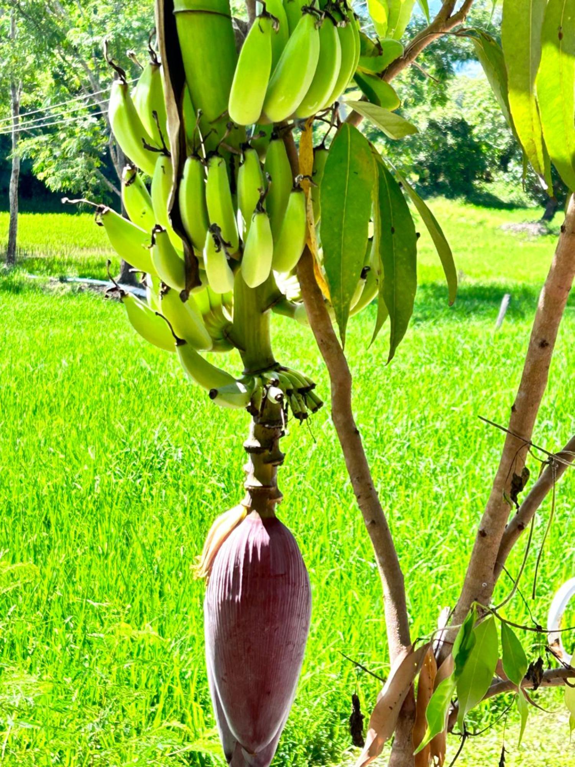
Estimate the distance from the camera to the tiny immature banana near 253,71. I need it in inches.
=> 44.1
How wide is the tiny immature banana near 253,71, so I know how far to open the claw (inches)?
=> 1.2
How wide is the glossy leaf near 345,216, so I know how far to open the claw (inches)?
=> 1.7
